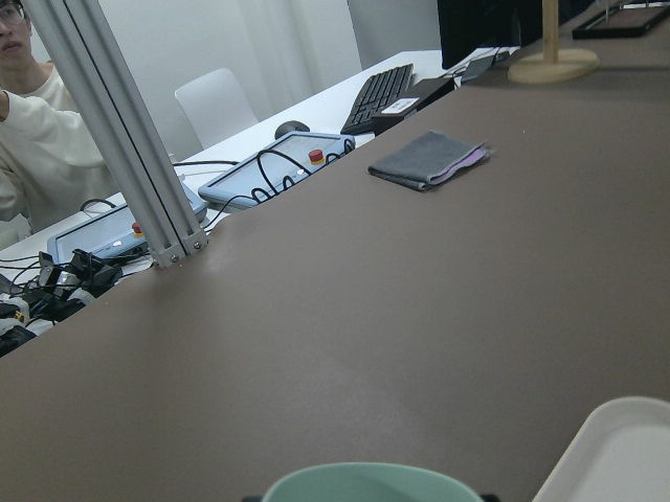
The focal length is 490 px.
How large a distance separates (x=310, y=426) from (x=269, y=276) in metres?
0.214

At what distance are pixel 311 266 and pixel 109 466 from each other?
0.264 meters

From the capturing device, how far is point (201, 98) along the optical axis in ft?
7.049

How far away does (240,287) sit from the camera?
20.90 inches

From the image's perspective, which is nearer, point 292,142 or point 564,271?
point 564,271

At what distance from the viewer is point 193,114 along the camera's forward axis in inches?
84.24

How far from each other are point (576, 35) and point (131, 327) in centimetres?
98.5

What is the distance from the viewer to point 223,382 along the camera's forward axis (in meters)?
0.413

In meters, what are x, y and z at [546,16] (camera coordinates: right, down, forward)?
(0.355, -0.399, 0.814)

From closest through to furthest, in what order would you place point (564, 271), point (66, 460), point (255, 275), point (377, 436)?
point (377, 436) → point (66, 460) → point (564, 271) → point (255, 275)

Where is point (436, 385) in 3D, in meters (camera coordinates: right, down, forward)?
(0.073, 0.096, 0.356)

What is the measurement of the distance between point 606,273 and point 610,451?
6.92 inches

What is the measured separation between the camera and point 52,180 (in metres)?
1.182

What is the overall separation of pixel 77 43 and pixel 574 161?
0.556m

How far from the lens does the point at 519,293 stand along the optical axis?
415 millimetres

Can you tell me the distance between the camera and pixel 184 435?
1.231ft

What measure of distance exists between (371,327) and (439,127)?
18.14 inches

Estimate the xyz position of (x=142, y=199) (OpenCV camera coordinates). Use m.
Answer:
(-0.222, -0.063, 0.562)

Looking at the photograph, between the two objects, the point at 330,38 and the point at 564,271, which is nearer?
the point at 564,271

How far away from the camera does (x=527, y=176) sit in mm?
578

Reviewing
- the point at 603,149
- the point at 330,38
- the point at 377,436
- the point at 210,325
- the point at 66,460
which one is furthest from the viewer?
the point at 330,38

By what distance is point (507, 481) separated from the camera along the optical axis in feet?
0.934

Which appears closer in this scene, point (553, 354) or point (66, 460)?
point (553, 354)
